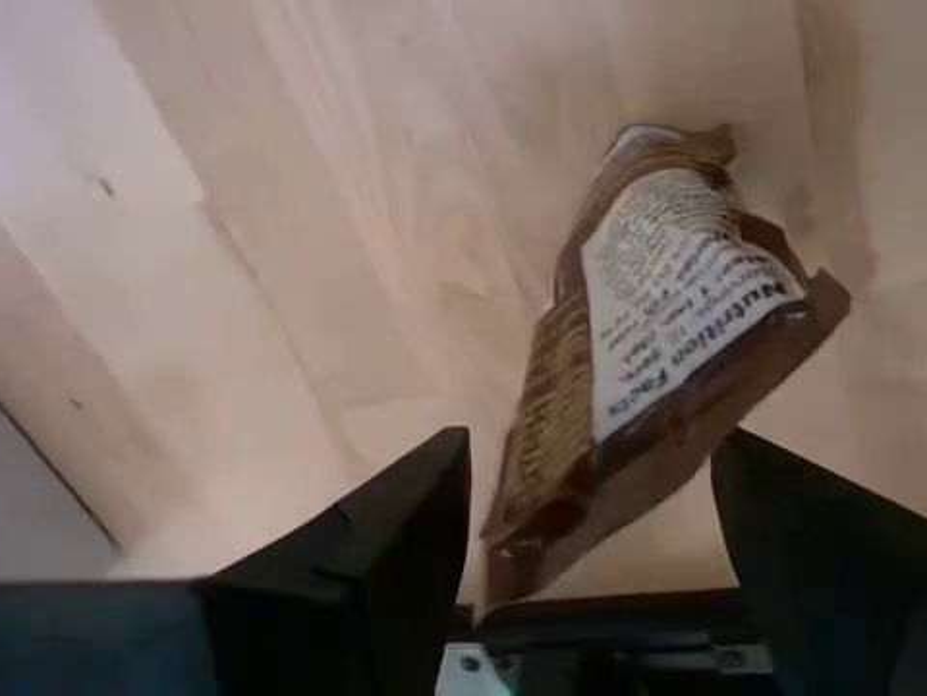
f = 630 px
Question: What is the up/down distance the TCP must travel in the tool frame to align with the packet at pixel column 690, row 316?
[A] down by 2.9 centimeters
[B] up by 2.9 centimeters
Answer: B

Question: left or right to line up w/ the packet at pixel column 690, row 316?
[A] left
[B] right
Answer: B

